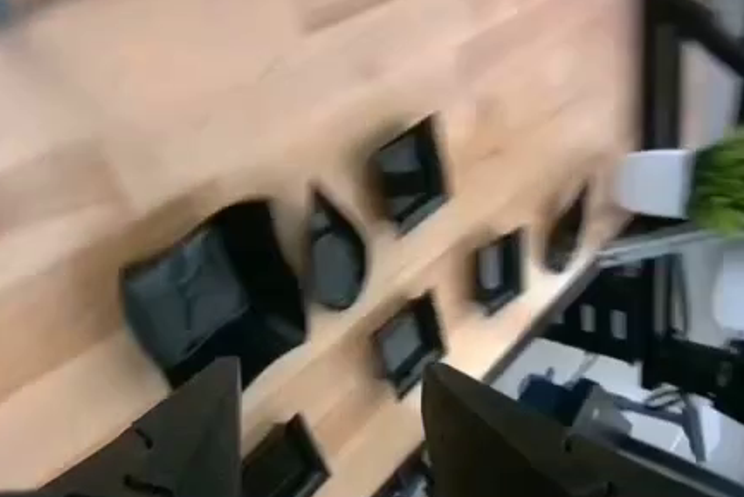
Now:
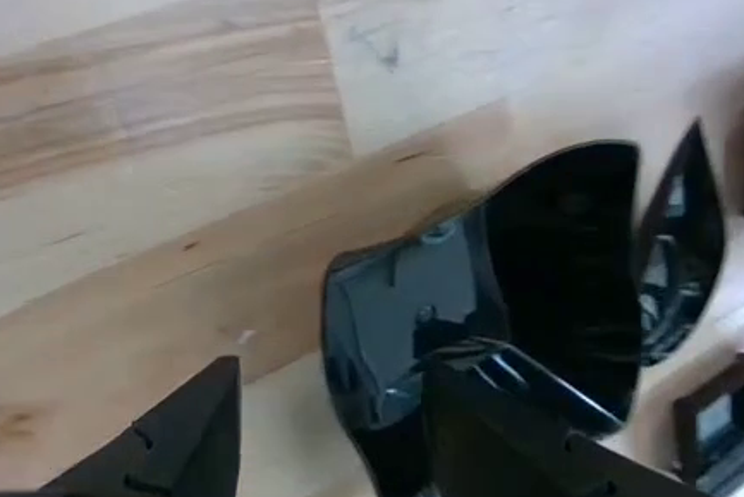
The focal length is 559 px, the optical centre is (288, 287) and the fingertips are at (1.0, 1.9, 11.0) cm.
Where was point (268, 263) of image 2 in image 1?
[97, 276]
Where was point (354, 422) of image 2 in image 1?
[163, 363]
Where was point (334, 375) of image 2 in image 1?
[141, 337]
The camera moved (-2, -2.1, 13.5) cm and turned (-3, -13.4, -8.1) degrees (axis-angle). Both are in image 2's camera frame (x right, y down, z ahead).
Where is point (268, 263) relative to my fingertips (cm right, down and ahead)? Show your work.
Match in image 1: (97, 276)
Lens distortion: small
Without the rotation = (97, 276) rotated by (3, 13.4, 8.1) degrees = (239, 231)
Disparity in y = 231 - 263 = -32 px
Pixels from centre = 231 - 287 = -56 px
Depth = (focal length * move down - pixels from centre * move ahead) / disparity = (559 * (-2.1) - (-56) * 13.5) / (-32) = (-1173.9 - (-756)) / (-32) = -417.9 / (-32) = 13.1 cm
Right of the camera = (x - centre x) * depth / focal length = (268 - 288) * 13.1 / 559 = -0.5 cm
Down from the camera = (y - centre y) * depth / focal length = (263 - 287) * 13.1 / 559 = -0.6 cm
Offset = (right, down, depth) - fingertips = (-0.5, -0.6, 13.1) - (1.0, 1.9, 11.0) = (-1.5, -2.5, 2.1) cm
Would the fingertips close on that exact spot? no
